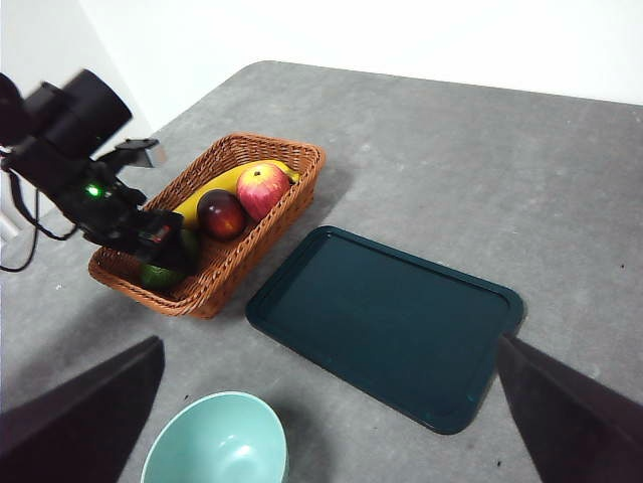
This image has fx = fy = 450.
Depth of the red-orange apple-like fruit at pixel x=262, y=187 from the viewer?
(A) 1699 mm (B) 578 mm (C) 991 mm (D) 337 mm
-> B
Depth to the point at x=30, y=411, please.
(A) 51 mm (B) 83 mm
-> B
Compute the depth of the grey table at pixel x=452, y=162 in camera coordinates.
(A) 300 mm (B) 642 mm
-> B
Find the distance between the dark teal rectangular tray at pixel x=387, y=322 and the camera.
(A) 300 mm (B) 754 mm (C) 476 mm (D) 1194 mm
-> C
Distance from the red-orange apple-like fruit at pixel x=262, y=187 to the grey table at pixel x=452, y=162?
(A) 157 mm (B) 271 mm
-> B
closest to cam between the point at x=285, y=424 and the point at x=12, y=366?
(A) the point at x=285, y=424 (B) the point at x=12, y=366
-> A
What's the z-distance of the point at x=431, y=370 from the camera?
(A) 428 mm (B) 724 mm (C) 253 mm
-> A
